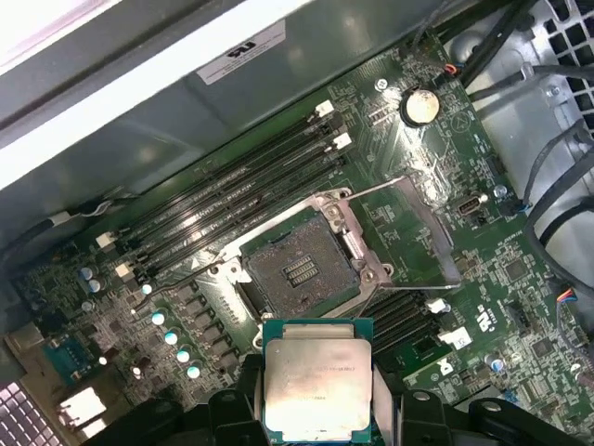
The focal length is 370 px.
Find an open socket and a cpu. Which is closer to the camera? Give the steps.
Open socket: pixel (294, 268), depth ≈ 23.4 cm
Cpu: pixel (318, 381), depth ≈ 14.8 cm
Depths: 14.8 < 23.4
Closer to the camera: cpu
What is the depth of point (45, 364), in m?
0.22
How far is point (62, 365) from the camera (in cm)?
22.9
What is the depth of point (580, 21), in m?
0.20
